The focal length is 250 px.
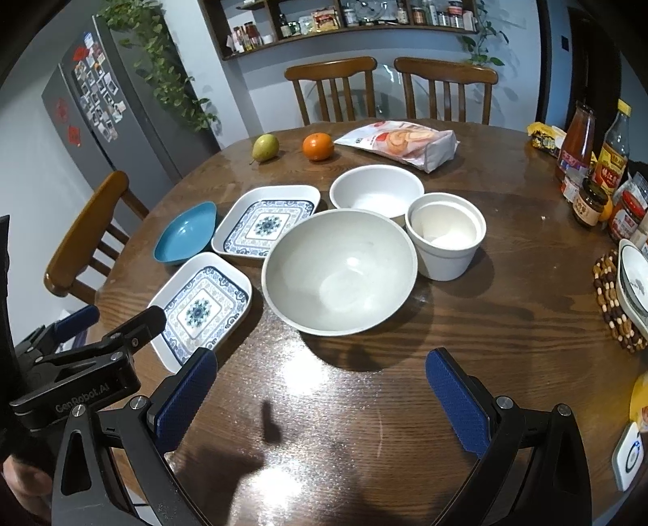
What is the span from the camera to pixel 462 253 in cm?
19.8

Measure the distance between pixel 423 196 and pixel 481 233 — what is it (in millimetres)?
74

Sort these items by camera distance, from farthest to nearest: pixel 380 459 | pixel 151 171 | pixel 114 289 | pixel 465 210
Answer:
pixel 151 171 → pixel 114 289 → pixel 465 210 → pixel 380 459

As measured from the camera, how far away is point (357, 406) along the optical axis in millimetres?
197

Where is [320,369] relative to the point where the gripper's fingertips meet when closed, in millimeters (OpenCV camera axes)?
(-2, 51, 96)

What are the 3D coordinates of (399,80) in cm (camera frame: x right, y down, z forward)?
(41.7, -105.8, 98.7)

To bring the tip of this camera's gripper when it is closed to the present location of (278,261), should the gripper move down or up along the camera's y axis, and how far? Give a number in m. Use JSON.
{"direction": "up", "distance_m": 0.052}

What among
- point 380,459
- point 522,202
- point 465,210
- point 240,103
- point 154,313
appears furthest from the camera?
point 240,103

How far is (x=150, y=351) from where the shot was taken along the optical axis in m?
0.27

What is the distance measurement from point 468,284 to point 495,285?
1.35 inches

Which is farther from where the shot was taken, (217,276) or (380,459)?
(217,276)

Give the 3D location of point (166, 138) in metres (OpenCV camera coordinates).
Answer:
(-0.807, -0.719, 0.965)

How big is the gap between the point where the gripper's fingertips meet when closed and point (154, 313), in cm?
10.9

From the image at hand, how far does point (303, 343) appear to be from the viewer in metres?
0.24

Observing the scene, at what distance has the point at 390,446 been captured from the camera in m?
0.17

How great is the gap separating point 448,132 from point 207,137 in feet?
4.71

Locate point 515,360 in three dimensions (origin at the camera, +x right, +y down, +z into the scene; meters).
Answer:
(0.190, 0.082, 0.181)

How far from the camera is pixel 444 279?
24.3 centimetres

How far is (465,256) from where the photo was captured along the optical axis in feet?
0.67

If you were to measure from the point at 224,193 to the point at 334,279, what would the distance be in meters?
0.33

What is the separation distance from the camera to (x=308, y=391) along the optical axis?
214 millimetres

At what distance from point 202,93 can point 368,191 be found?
136.8 cm

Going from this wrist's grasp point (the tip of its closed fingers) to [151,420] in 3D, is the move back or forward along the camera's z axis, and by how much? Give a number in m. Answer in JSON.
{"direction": "back", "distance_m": 0.072}

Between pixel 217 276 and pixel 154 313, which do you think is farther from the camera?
pixel 217 276

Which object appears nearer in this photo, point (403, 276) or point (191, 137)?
point (403, 276)

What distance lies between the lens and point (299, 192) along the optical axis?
1.234 ft

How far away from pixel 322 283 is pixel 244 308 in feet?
0.30
